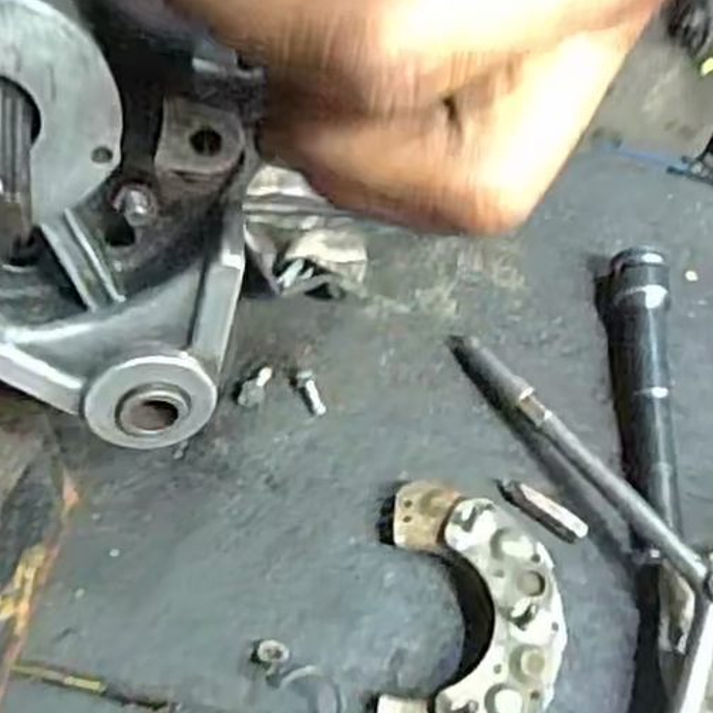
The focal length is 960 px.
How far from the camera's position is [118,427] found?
0.698 feet

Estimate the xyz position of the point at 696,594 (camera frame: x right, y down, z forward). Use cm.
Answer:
(11.1, 7.8, 31.5)

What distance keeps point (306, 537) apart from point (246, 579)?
2.6cm

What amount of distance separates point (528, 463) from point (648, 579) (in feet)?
0.19

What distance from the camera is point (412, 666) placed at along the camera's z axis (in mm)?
317

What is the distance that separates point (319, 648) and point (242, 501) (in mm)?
59

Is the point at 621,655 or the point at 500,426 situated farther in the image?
the point at 500,426

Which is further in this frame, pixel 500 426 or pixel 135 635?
pixel 500 426

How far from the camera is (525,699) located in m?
0.30

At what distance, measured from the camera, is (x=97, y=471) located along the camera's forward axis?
339 mm

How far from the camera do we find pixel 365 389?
37.6 cm

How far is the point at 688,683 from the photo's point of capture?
0.988 feet

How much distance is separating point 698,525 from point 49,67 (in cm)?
28.2

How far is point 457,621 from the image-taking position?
1.076ft

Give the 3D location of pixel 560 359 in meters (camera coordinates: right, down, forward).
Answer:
(0.084, 0.002, 0.398)

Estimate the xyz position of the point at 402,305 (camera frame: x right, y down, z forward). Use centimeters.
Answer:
(1.9, -2.1, 40.0)

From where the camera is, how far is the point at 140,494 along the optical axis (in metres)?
0.34

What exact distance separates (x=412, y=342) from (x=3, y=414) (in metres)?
0.17

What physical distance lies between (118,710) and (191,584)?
0.152 ft

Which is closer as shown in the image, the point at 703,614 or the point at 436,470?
the point at 703,614

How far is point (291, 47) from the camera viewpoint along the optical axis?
0.13m
